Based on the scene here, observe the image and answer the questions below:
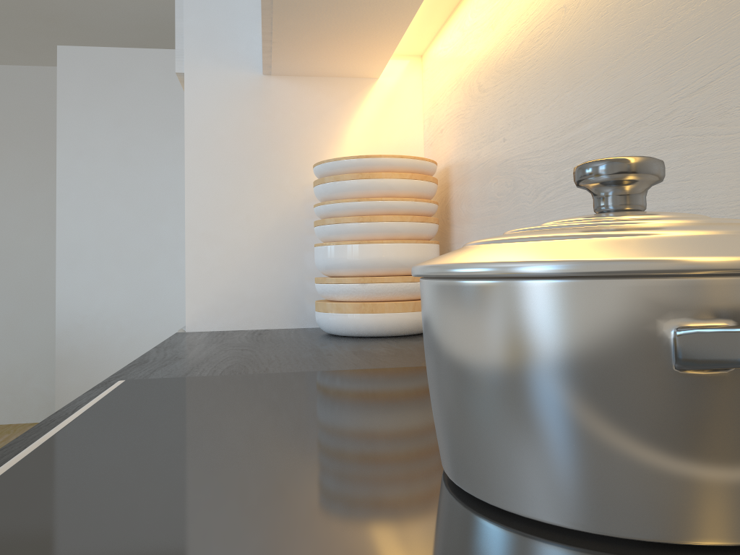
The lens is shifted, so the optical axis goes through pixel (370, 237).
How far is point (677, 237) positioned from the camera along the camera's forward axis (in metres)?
0.30

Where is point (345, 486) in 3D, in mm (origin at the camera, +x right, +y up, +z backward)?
(-14, -147, -378)

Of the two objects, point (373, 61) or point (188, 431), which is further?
point (373, 61)

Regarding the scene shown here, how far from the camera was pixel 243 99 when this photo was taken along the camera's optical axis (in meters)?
1.51

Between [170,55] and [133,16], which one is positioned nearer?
[170,55]

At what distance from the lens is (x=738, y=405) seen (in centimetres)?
27

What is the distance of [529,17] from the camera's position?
94cm

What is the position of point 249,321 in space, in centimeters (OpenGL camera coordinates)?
(-28, -19, -148)

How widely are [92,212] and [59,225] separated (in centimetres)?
19

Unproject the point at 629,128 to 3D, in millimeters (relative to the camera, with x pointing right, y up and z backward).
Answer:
(278, 116, -684)

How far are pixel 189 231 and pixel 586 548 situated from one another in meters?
1.30

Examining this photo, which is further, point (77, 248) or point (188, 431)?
point (77, 248)

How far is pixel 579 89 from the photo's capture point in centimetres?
79

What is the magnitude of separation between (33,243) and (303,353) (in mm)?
4522

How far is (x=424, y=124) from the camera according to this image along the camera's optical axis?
157cm

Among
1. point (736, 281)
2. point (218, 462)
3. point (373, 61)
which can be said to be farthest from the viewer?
point (373, 61)

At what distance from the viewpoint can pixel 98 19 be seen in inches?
159

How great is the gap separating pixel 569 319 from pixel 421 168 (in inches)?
39.9

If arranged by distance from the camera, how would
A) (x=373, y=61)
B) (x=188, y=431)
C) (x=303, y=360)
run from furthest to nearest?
(x=373, y=61) > (x=303, y=360) > (x=188, y=431)

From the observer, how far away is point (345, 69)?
58.4 inches

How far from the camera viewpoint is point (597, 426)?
11.4 inches

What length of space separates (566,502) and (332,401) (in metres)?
0.35

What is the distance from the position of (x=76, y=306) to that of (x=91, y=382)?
43 cm
